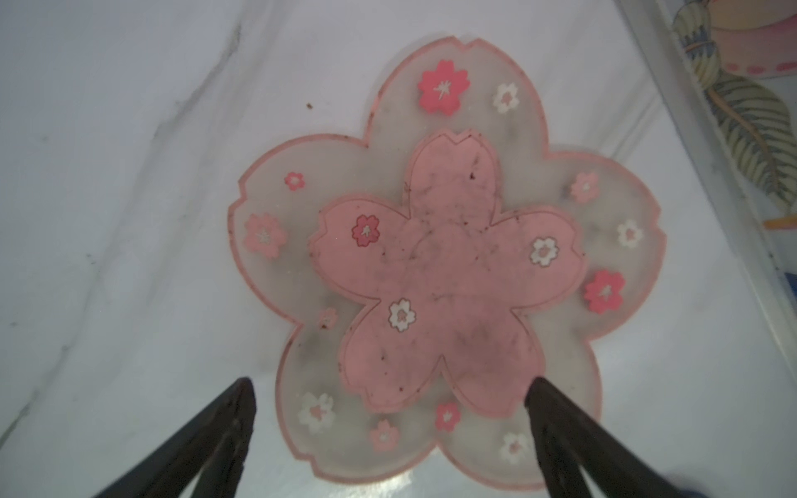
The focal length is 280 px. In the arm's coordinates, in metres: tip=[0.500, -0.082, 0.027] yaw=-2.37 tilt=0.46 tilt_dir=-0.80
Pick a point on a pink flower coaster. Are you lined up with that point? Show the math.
Pink flower coaster: at (446, 251)
Going straight down, the gripper lands at: (384, 379)
Gap right in the image: about 0.023 m
Gap up in the image: about 0.045 m
Image right, in the arm's axes = (cos(yaw), sin(yaw)) = (cos(-2.37), sin(-2.37)) = (-0.717, -0.697)
Image up, in the arm's axes = (-sin(yaw), cos(yaw)) = (0.697, -0.717)
Move = gap right * image right + gap up * image up = 0.023 * (-0.717, -0.697) + 0.045 * (0.697, -0.717) = (0.015, -0.048) m
Target = tip + move = (0.500, -0.082) + (0.015, -0.048) = (0.515, -0.130) m
Distance to move = sqrt(0.015^2 + (-0.048)^2) = 0.050 m
Lined up (within 0.02 m)? 0.050 >= 0.02, so no
